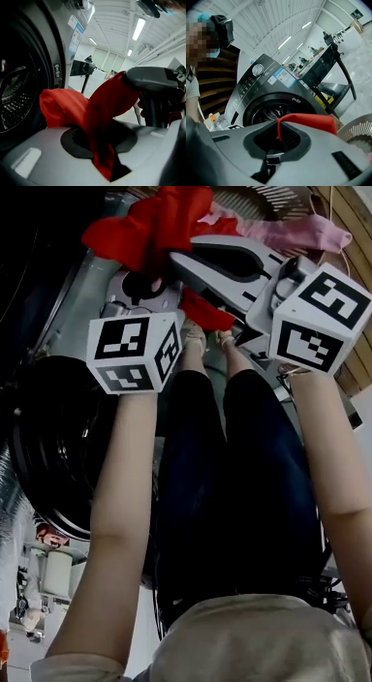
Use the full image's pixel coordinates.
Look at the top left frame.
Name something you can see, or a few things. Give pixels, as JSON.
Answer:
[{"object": "steel drum", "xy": [5, 94]}, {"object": "red garment", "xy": [61, 106]}]

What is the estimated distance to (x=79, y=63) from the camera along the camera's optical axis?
0.466 m

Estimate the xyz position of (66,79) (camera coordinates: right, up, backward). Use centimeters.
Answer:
(-12.5, 6.1, -24.1)

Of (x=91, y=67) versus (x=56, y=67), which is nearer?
(x=56, y=67)

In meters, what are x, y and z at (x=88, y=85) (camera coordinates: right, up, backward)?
(-0.186, 0.301, -2.204)

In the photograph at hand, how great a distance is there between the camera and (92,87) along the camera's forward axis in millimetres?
2160

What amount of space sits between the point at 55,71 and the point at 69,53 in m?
0.081

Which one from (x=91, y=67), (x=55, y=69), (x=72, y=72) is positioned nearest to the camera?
(x=55, y=69)

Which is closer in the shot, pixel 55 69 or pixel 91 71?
pixel 55 69

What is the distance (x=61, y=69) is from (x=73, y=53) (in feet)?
0.270

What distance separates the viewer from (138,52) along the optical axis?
7.523 feet

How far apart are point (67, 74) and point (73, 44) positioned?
125 millimetres

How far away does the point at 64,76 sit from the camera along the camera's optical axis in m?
0.214

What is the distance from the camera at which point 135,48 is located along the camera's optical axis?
2122 mm

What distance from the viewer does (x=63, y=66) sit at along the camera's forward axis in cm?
17.9

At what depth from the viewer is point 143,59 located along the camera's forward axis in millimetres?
2300

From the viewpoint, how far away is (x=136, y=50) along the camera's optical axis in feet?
7.548
